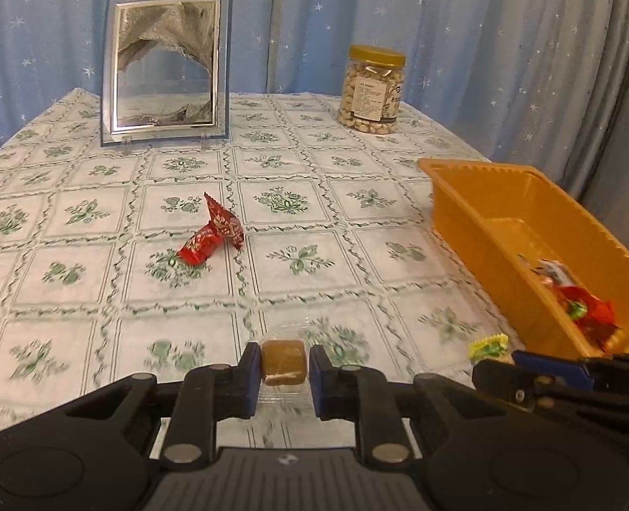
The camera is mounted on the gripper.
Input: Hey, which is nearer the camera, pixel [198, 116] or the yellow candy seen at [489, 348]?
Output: yellow candy seen at [489, 348]
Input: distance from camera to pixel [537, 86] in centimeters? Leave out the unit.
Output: 92.7
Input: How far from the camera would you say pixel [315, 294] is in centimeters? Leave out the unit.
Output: 26.4
